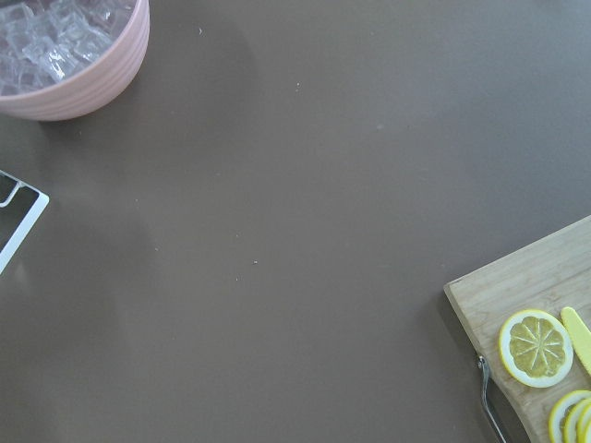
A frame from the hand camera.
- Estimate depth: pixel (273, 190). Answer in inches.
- It's roughly 15.9 in from the lens.
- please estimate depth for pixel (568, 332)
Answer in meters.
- Around 0.344 m.
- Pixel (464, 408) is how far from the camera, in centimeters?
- About 34.8 cm.
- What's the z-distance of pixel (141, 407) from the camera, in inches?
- Approximately 13.9 in.
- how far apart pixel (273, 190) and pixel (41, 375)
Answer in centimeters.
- ~25.5 cm
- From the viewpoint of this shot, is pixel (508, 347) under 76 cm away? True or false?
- true
